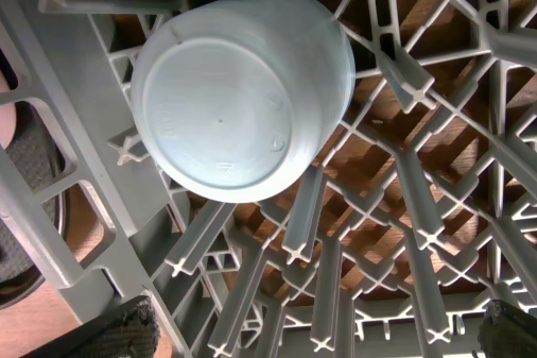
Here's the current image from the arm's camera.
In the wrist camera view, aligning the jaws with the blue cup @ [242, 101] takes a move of 2.1 cm left and 5.4 cm up.
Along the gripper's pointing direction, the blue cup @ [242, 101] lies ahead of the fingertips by 2.5 cm.
